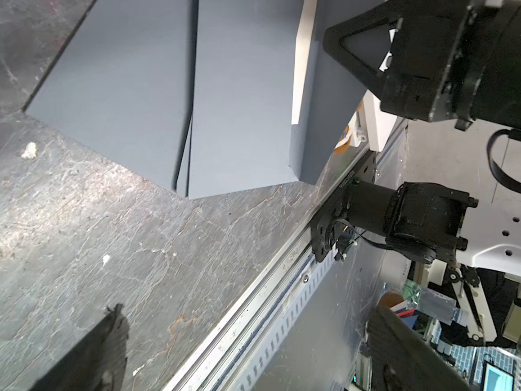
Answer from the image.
How far to the left or right of where the gripper is pointing is the envelope at (x=238, y=64) in centimeters? Leave out the unit. Positive means right.
-0.8
How far must you still advance to be level with the envelope at (x=238, y=64) in centimeters? Leave out the unit.
16.7
The envelope at (x=238, y=64) relative to the end effector axis, up/down, as seen from the wrist camera in centimeters? Leave out the unit. Use signs: + is up.
4.5
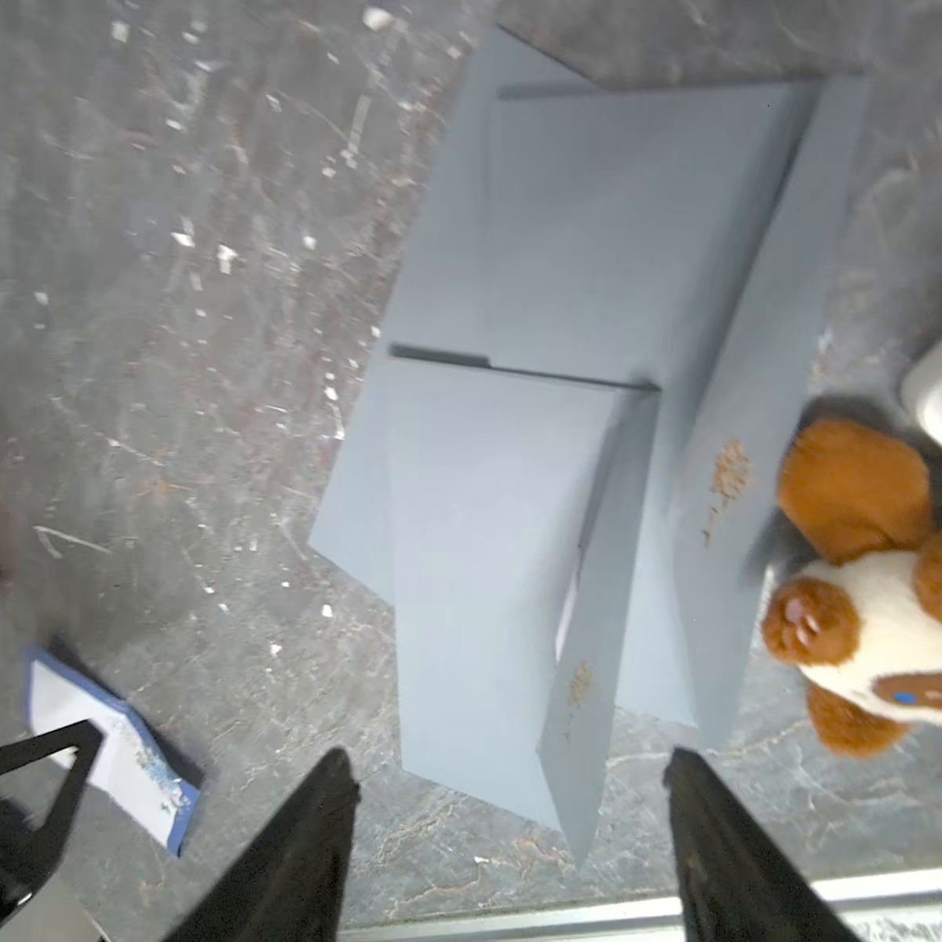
How far to the left or right of where the gripper is pointing is the panda toy in centimeters? Leave out the unit. Positive means right.
11.7
How far must you still advance to be level with the grey envelope in centimeters? Leave out the unit.
13.4
The grey envelope relative to the end effector axis, up/down, as seen from the wrist camera in centimeters? Leave out the unit. Positive means up.
7.2
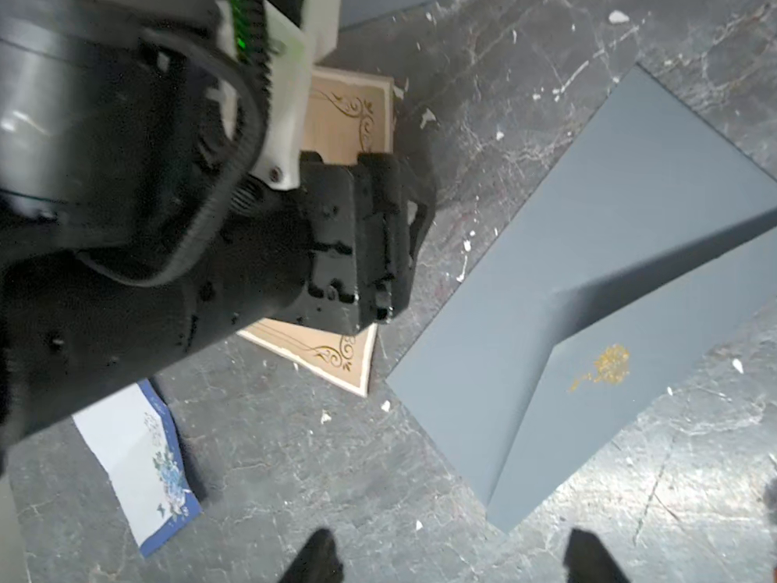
How far to the left or right of where the gripper is pointing is the envelope in centimeters? Leave out the unit. Count right as positive.
7.5
How far must you still advance to be level with the envelope in centimeters? Leave out the unit.
16.7
